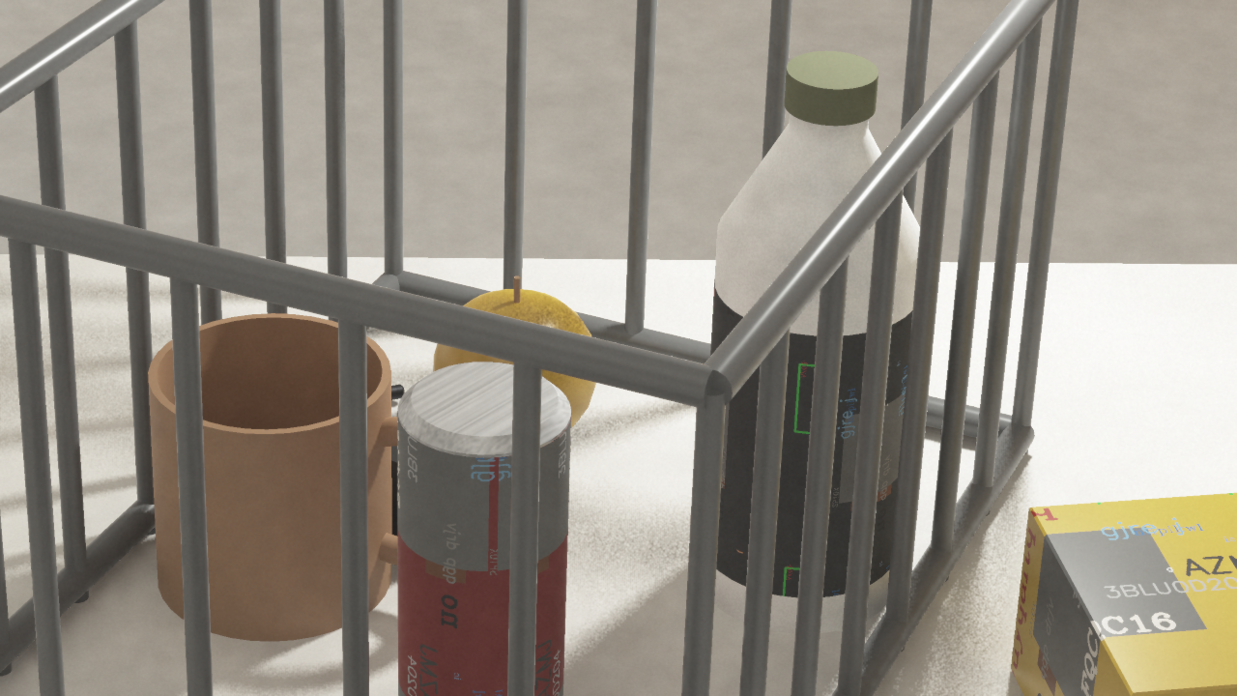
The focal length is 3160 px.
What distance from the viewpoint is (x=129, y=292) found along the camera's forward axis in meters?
1.09

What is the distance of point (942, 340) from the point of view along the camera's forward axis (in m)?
1.28

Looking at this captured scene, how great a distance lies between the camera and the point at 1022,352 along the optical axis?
1183mm

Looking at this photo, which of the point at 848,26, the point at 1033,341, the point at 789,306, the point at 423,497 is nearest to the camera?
the point at 789,306

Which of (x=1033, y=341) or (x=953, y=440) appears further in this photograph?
(x=1033, y=341)

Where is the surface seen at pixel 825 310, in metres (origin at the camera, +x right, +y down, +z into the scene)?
(0.060, -0.011, 0.920)

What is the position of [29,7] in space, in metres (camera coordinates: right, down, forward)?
(-0.583, -0.337, 3.127)

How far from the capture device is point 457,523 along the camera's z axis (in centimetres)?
95.6

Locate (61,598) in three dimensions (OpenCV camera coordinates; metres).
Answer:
(-0.190, 0.086, 1.080)

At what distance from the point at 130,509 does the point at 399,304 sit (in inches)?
11.75

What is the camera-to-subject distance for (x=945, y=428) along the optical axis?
1.10 metres

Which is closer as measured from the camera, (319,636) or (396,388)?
(319,636)

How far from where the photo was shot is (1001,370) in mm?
1135

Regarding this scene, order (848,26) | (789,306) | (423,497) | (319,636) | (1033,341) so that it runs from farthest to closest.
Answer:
1. (848,26)
2. (1033,341)
3. (319,636)
4. (423,497)
5. (789,306)

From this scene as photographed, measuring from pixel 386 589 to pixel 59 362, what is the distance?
0.14 meters

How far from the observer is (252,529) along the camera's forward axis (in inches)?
41.67

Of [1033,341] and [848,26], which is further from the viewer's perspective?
[848,26]

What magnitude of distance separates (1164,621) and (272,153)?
0.38 meters

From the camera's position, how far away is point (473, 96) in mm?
2980

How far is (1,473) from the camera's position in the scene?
1169 millimetres

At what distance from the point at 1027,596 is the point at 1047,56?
2100 mm

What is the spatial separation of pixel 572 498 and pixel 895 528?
0.15 m

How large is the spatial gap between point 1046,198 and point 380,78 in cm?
190.7
